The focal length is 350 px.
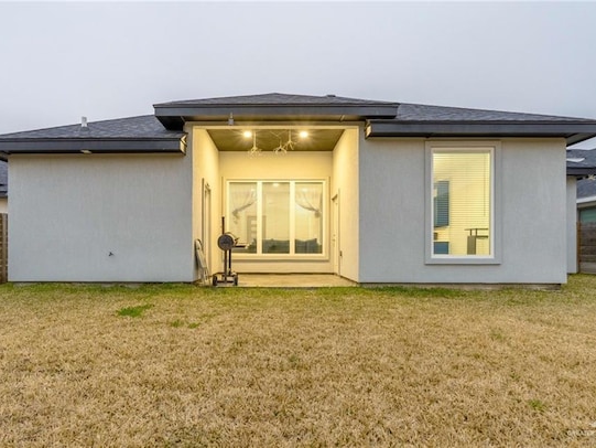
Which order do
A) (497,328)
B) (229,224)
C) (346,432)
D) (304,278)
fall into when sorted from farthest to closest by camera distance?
(229,224) → (304,278) → (497,328) → (346,432)

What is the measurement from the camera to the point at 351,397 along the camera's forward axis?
237cm

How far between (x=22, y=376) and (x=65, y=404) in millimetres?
723

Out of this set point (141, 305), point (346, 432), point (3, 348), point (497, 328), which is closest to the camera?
point (346, 432)

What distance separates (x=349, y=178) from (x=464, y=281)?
2.94 m

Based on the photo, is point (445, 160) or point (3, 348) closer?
point (3, 348)

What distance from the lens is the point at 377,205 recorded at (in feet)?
21.9

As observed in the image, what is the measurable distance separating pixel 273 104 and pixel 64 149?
152 inches

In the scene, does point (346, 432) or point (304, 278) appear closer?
point (346, 432)

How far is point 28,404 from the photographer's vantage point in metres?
2.17

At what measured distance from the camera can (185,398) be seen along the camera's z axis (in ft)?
7.54

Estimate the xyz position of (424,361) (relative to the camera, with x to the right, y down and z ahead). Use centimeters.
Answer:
(107, 117, 307)

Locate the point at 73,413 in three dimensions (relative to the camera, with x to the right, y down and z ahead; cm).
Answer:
(-137, 115, 207)

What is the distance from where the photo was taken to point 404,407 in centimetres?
227

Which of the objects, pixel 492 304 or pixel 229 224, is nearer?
pixel 492 304

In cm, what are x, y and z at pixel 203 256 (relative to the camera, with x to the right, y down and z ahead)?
(-189, 65, 694)

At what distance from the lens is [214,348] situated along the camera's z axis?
328 centimetres

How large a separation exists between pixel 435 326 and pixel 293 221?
5996mm

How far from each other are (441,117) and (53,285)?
25.9 ft

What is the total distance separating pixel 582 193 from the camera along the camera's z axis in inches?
517

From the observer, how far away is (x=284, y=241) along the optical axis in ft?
32.0

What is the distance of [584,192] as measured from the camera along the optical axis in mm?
13070

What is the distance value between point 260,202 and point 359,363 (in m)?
7.20
